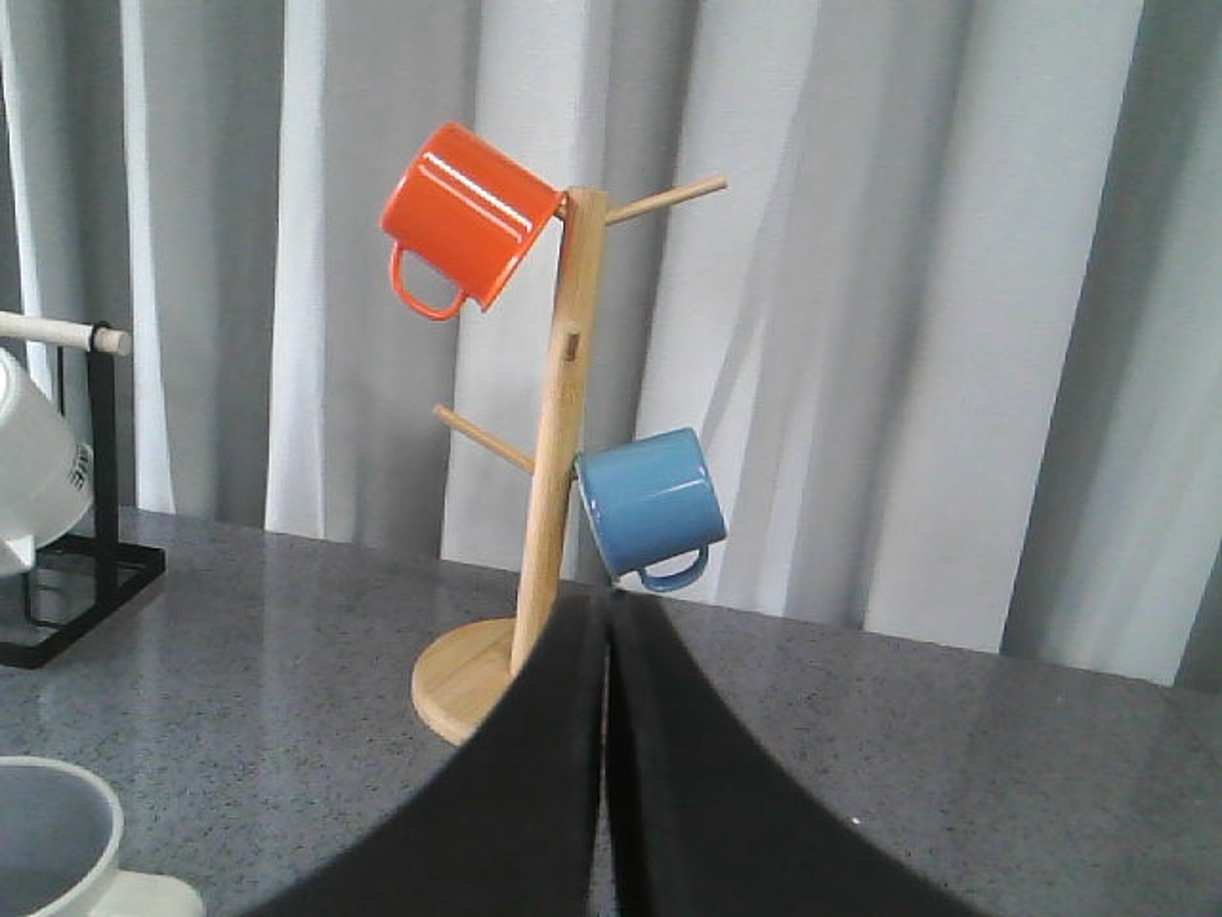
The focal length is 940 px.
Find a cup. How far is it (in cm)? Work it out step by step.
Location: (646, 488)
Edges: (592, 532), (714, 494)
Size in the image = √((714 - 592)² + (532 - 494)²) = 128 px
Physical size ≈ 6.8 cm
Depth = focal length · physical size / size in the image = 940 · 6.8 / 128 = 49.9 cm
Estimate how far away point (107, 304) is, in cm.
70.0
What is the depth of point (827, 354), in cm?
63.6
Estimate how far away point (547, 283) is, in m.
0.62
